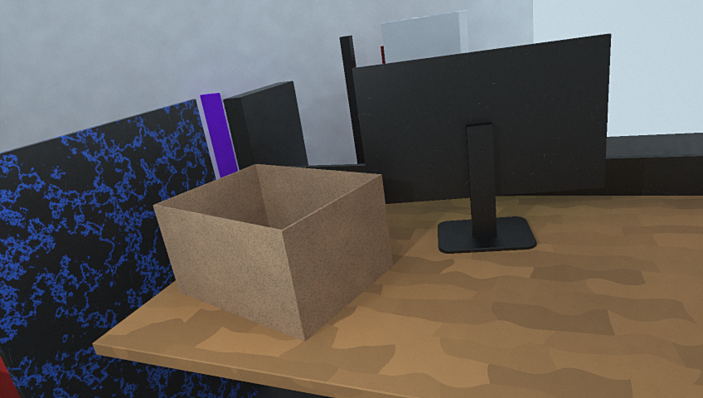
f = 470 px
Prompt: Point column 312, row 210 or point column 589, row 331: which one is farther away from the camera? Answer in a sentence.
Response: Checking point column 312, row 210 against point column 589, row 331, the farther from the camera turns out to be point column 312, row 210.

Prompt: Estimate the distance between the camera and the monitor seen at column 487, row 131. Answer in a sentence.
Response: The monitor seen at column 487, row 131 is at a depth of 101.7 cm.

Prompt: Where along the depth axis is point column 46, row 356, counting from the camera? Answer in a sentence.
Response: The distance from the camera to point column 46, row 356 comes out to 116.1 cm.

